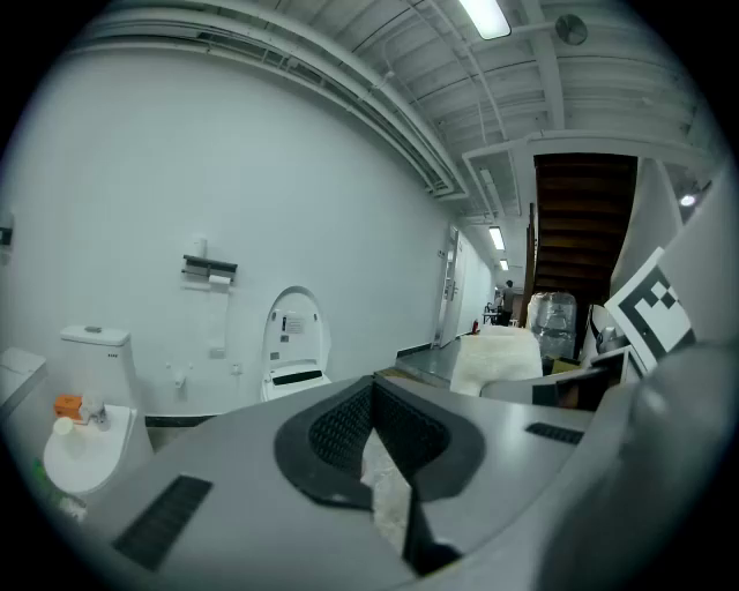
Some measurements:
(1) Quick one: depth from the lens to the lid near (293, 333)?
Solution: 37.8 in
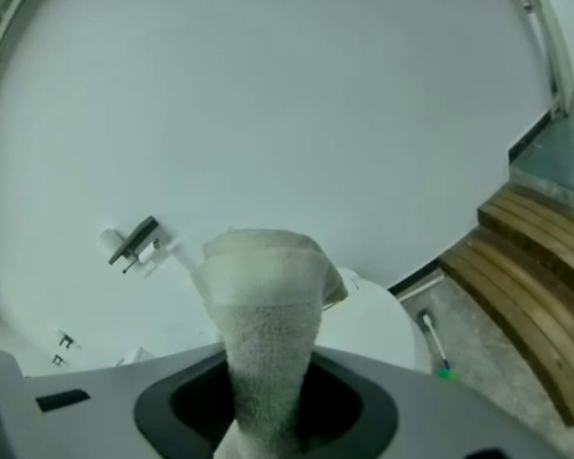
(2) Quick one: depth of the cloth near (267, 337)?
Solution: 2.5 in
